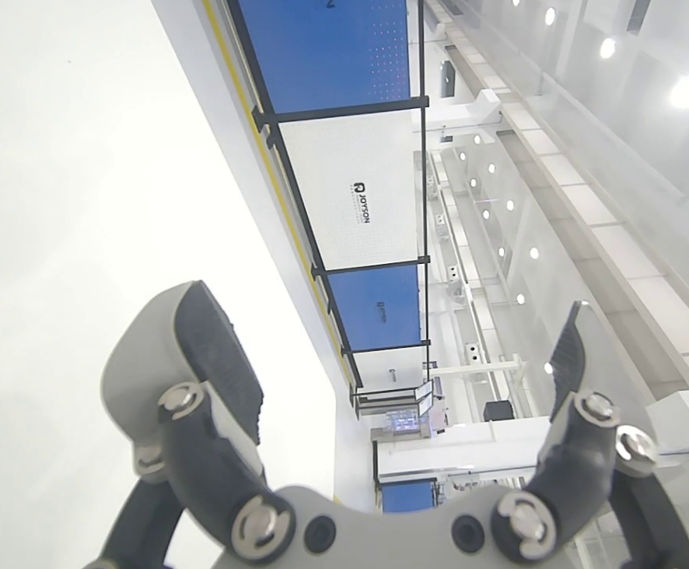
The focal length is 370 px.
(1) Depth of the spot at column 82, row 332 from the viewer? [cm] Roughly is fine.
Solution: Roughly 25 centimetres from the viewpoint.
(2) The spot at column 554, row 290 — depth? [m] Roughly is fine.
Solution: 4.63 metres or so.
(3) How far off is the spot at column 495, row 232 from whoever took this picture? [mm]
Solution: About 6340 millimetres.
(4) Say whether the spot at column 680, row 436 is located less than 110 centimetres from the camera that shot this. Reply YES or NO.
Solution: NO
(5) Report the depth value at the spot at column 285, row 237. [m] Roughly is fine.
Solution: Roughly 2.59 metres.
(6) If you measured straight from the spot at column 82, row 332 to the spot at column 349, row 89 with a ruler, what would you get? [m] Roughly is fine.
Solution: Estimated: 2.24 metres.
